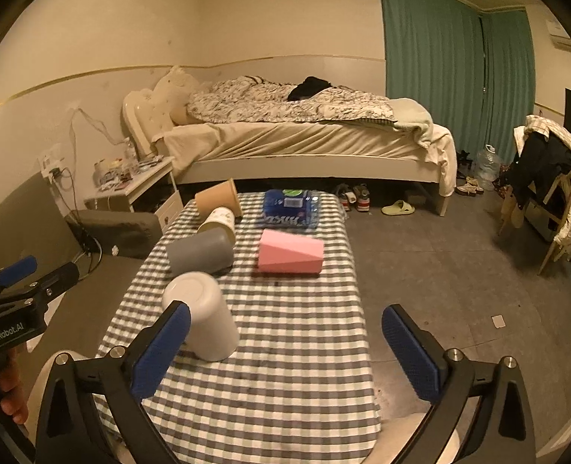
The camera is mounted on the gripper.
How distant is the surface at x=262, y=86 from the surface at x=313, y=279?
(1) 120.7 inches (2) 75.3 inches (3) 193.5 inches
2
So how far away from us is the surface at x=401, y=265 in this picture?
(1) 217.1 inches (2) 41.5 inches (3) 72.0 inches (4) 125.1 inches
2
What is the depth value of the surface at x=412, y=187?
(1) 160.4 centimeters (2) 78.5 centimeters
1
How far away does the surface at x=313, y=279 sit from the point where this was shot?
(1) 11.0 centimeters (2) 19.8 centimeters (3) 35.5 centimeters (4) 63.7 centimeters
3
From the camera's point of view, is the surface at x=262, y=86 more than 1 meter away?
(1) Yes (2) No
1
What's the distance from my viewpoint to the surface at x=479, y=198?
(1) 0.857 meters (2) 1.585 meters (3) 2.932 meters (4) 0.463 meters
2
